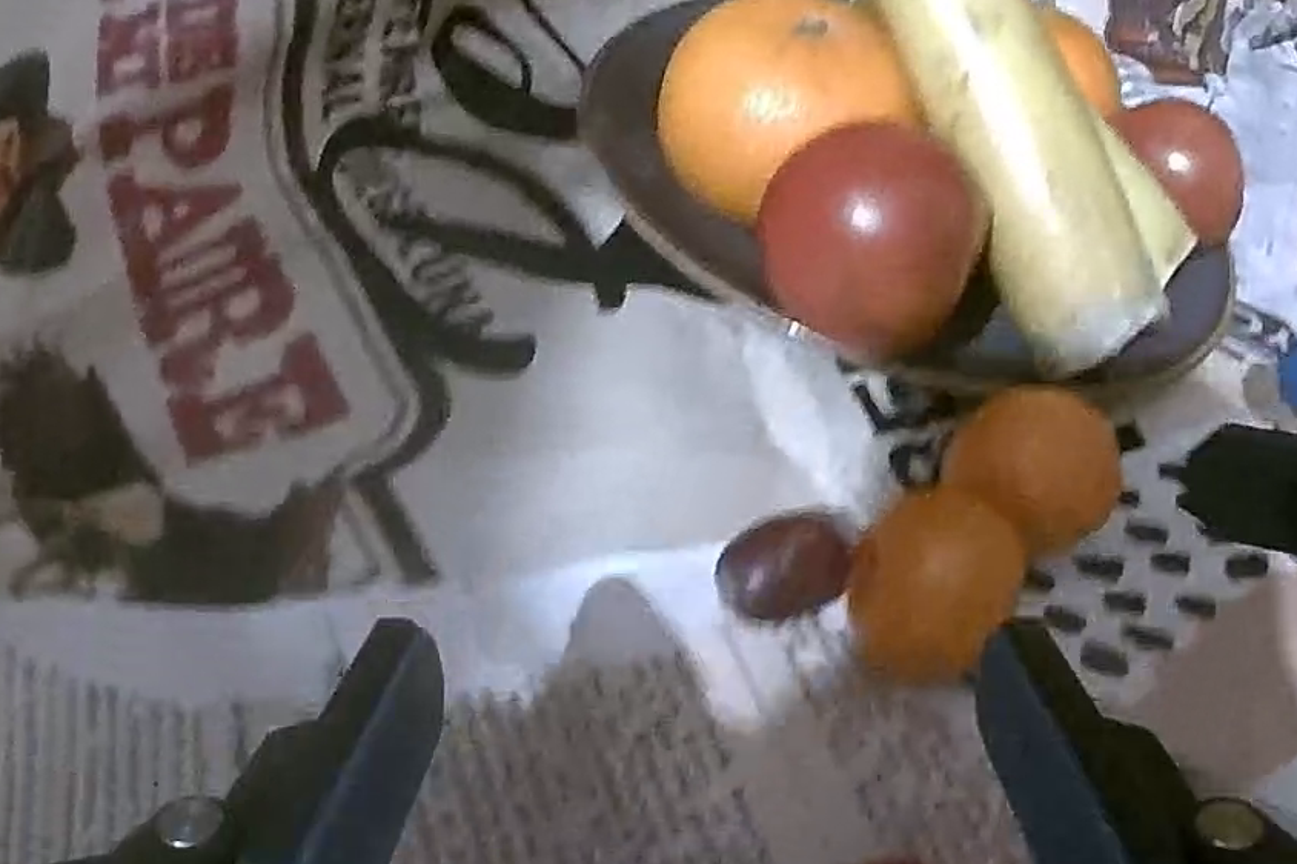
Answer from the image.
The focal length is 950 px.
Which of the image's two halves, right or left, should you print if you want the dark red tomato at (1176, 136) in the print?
right
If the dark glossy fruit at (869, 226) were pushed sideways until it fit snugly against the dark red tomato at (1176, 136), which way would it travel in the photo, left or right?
right
